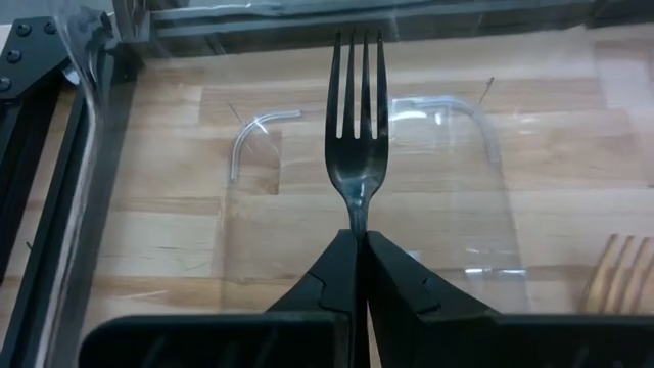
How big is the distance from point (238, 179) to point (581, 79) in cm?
19.7

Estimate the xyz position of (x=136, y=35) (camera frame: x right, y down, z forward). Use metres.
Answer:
(-0.116, -0.091, 0.197)

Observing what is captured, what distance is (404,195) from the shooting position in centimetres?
17.1

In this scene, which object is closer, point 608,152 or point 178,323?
point 178,323

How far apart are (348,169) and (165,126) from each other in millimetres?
145

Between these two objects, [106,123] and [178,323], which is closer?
[178,323]

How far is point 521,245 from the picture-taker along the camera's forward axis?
6.21 inches

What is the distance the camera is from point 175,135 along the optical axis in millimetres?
200

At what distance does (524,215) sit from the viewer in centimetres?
16.2

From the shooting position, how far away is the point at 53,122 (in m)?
0.208

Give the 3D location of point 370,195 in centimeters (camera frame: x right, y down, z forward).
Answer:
(1.3, 0.3, 10.9)

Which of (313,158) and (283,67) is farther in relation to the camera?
(283,67)

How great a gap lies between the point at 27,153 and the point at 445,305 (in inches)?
9.72

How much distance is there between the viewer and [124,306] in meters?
0.172

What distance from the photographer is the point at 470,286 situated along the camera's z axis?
154 mm

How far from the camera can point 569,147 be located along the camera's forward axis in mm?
169

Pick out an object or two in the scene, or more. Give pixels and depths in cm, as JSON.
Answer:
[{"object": "dark fork", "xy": [357, 164], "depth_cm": 11.2}]

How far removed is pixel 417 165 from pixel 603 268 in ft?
0.316
